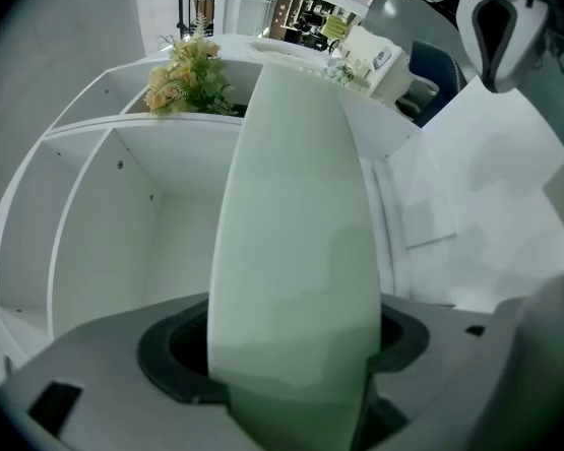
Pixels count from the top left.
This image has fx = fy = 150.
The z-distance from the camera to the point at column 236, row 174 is 79 millimetres.
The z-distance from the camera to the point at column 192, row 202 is 374 millimetres.
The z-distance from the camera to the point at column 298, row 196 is 75 millimetres.
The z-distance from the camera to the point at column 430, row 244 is 392 millimetres.
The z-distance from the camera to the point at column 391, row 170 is 557 millimetres.
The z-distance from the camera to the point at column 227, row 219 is 69 millimetres.
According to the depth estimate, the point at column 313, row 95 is 104 millimetres from the camera.
